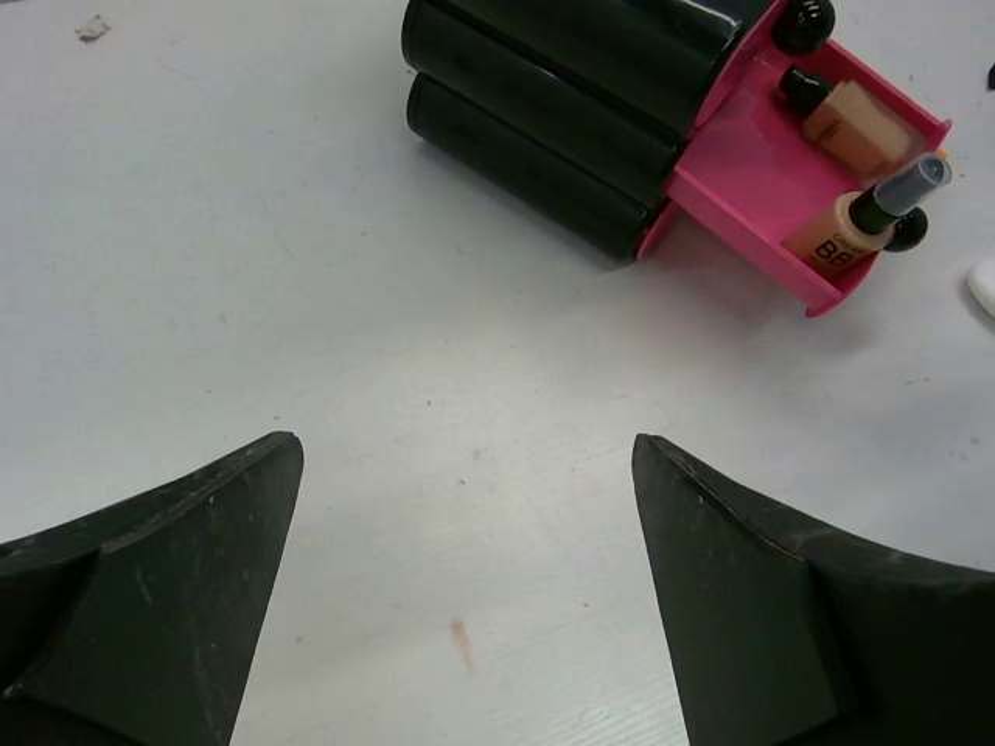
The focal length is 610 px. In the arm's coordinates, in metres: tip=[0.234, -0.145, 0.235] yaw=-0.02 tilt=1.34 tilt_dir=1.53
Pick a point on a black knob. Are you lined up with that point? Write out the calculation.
Black knob: at (810, 31)
Where the gripper would land if lowered vertically: (445, 577)
Gap right in the picture ≈ 0.182 m
Gap up in the picture ≈ 0.256 m
Picture right, in the arm's axes = (cos(yaw), sin(yaw)) = (cos(-0.02), sin(-0.02)) = (1.000, -0.020)
Picture up, in the arm's axes = (-sin(yaw), cos(yaw)) = (0.020, 1.000)
Move = gap right · picture right + gap up · picture up = 0.182 · (1.000, -0.020) + 0.256 · (0.020, 1.000) = (0.187, 0.252) m
Target = tip + move = (0.234, -0.145) + (0.187, 0.252) = (0.421, 0.107) m
Length of the move = √(0.187² + 0.252²) = 0.314 m
Lined up (within 0.02 m)? 0.314 ≥ 0.02, so no
